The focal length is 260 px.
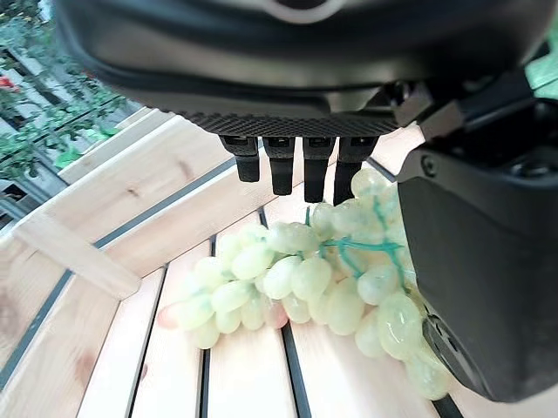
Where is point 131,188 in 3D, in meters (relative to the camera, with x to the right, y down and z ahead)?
(-0.171, -0.030, 0.278)

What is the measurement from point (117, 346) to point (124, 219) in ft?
0.42

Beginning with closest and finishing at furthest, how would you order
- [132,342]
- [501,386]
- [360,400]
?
[501,386] < [360,400] < [132,342]

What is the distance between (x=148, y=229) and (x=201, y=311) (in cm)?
16.0

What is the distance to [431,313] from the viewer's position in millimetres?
81

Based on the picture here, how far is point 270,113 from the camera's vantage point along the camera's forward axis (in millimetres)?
62

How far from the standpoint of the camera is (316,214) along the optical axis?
0.523 feet

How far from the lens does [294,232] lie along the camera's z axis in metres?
0.16

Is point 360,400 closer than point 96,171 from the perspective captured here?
Yes

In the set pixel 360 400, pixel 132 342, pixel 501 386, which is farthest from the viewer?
pixel 132 342

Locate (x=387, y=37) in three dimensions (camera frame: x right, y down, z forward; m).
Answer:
(0.015, -0.028, 0.042)

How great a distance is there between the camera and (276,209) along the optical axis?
11.63 inches

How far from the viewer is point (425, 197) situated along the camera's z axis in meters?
0.06

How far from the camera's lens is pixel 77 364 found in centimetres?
23.5

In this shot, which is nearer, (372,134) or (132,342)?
(372,134)

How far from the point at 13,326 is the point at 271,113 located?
29.3cm

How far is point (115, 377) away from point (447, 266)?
0.919ft

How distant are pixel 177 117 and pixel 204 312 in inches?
7.27

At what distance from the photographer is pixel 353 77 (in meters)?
0.05

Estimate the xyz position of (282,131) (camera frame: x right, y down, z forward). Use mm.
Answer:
(-3, -26, 79)

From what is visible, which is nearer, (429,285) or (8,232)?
(429,285)

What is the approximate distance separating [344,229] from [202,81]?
109mm

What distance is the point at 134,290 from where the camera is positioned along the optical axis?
310 millimetres
